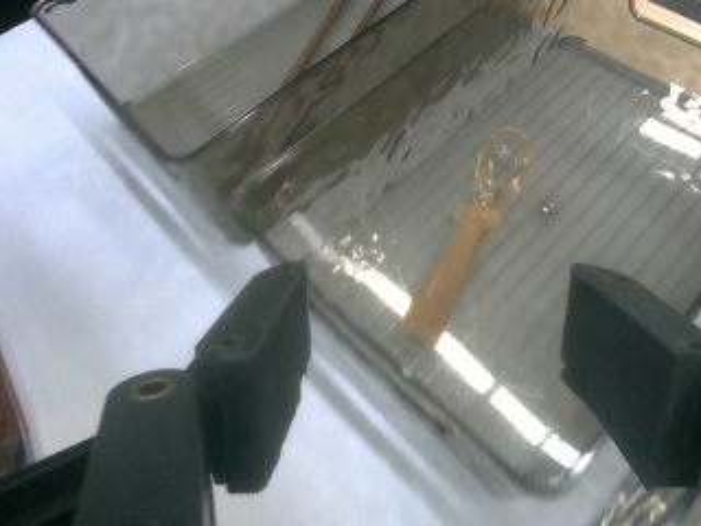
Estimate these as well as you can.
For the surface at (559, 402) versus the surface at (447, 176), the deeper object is the surface at (447, 176).
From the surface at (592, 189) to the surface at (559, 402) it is 12.1 cm.
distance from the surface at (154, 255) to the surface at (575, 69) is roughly 28.3 cm
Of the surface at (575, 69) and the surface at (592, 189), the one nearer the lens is the surface at (592, 189).
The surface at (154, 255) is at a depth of 27.9 cm.
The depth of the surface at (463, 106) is 27.1 cm.
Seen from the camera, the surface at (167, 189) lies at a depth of 30.1 cm.
